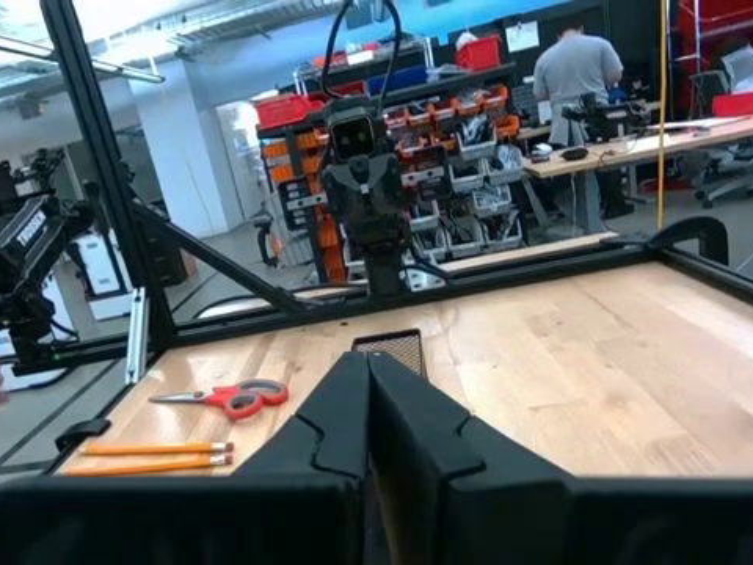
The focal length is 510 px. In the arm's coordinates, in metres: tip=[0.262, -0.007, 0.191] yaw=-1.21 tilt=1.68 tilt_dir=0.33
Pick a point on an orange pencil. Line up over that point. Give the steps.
Orange pencil: pixel (221, 460)
Going straight down, the gripper lands: below the image
Gap right in the image ≈ -0.140 m
Gap up in the image ≈ 0.302 m
Image right, in the arm's axes = (cos(yaw), sin(yaw)) = (cos(-1.21), sin(-1.21)) = (0.353, -0.936)
Image up, in the arm's axes = (-sin(yaw), cos(yaw)) = (0.936, 0.353)
Move = gap right × image right + gap up × image up = -0.140 × (0.353, -0.936) + 0.302 × (0.936, 0.353) = (0.233, 0.238) m
Goal = tip + move = (0.262, -0.007) + (0.233, 0.238) = (0.495, 0.231) m
Distance to move = √(0.233² + 0.238²) = 0.333 m
Lined up to begin with (within 0.02 m)? 0.333 ≥ 0.02, so no
